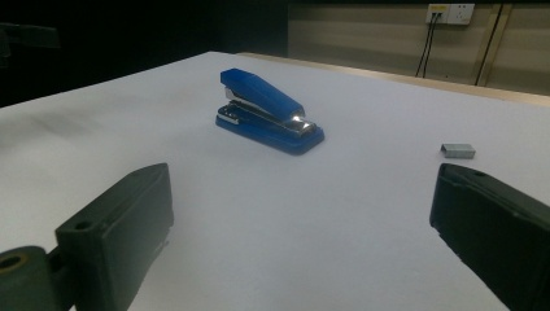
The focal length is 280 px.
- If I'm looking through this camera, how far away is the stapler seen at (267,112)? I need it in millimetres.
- Around 294 mm
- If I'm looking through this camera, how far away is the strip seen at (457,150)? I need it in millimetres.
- Around 249 mm
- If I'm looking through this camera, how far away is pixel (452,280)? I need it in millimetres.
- Around 156 mm
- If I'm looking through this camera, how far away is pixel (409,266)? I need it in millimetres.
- Around 165 mm
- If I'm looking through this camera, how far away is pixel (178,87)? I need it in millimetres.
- Around 479 mm
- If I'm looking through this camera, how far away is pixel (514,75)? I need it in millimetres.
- Around 1187 mm
